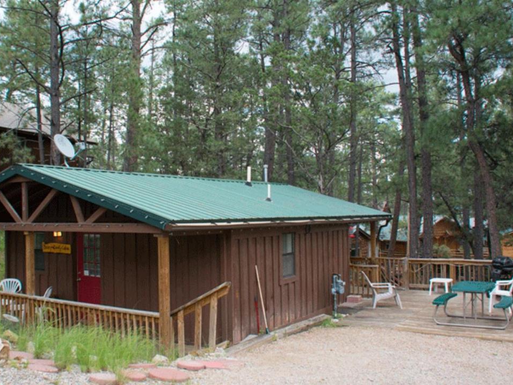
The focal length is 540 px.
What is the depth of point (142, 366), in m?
5.824
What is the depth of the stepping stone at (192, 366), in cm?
605.5
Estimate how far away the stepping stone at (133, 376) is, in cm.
527.7
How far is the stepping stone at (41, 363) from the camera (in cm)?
571.5
